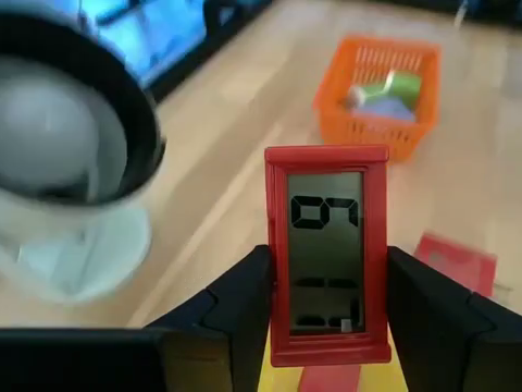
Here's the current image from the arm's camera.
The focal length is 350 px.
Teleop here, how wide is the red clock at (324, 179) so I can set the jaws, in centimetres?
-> 3.2 centimetres
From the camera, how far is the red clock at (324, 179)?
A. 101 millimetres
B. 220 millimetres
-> A.
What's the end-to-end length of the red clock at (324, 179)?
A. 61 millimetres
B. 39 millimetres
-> A.
